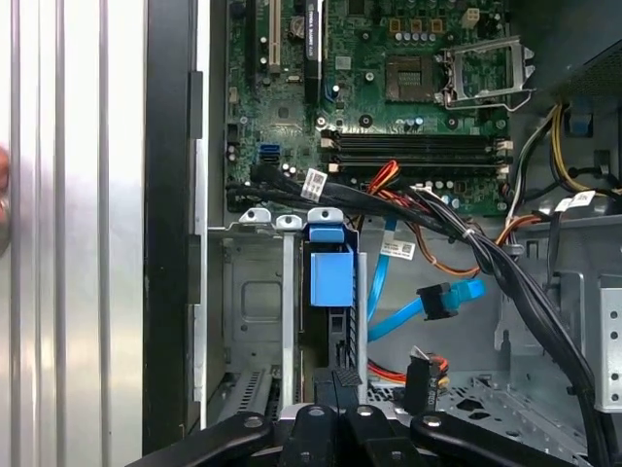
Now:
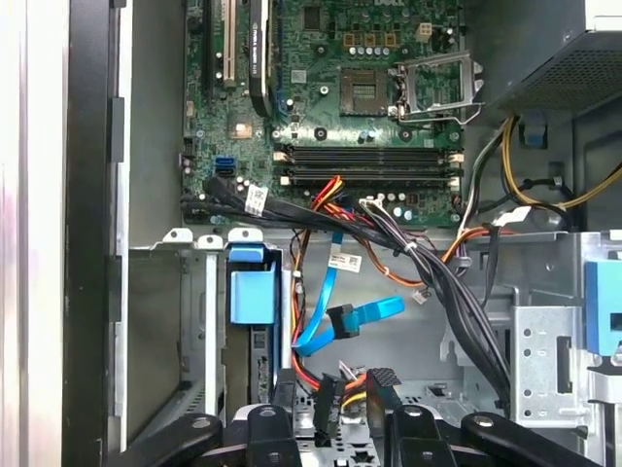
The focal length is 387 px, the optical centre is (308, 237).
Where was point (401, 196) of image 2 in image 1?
[449, 183]
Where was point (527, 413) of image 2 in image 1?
[614, 397]
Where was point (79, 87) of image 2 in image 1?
[158, 59]
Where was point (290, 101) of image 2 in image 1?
[336, 88]
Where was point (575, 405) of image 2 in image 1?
out of view
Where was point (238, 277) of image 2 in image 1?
[317, 259]
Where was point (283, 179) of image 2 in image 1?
[331, 166]
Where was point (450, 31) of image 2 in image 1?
[498, 17]
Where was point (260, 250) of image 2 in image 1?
[341, 230]
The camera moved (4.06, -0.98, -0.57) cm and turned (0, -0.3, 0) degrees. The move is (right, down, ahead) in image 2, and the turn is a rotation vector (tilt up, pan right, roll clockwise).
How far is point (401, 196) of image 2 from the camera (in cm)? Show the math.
Match in image 1: (449, 183)
Lens distortion: small
Without the rotation = (449, 183) rotated by (0, 0.3, 0) degrees = (451, 183)
Parallax in x = 451 - 401 = 50 px
Pixels from centre = 451 - 308 = 143 px
Depth = (focal length * move right - pixels from centre * move ahead) / parallax = (387 * 4.06 - 143 * (-0.57)) / 50 = (1571.22 - (-81.51)) / 50 = 1652.73 / 50 = 33.1 cm
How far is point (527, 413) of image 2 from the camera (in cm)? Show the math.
Match in image 1: (614, 397)
Lens distortion: small
Without the rotation = (614, 397) rotated by (0, 0.3, 0) degrees = (617, 398)
Parallax in x = 617 - 527 = 90 px
Pixels from centre = 617 - 308 = 309 px
Depth = (focal length * move right - pixels from centre * move ahead) / parallax = (387 * 4.06 - 309 * (-0.57)) / 90 = (1571.22 - (-176.13)) / 90 = 1747.35 / 90 = 19.4 cm
